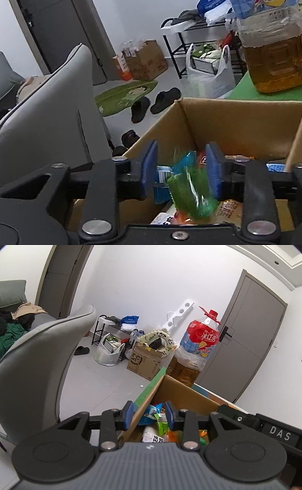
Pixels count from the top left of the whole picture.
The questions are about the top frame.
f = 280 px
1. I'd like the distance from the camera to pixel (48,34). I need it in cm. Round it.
289 cm
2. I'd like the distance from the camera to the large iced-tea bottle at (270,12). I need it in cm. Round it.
35 cm
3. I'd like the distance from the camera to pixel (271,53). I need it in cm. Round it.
38 cm
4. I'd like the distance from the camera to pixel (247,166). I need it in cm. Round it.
9 cm
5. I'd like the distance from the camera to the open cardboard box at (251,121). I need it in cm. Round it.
27 cm
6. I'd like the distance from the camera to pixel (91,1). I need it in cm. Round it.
251 cm
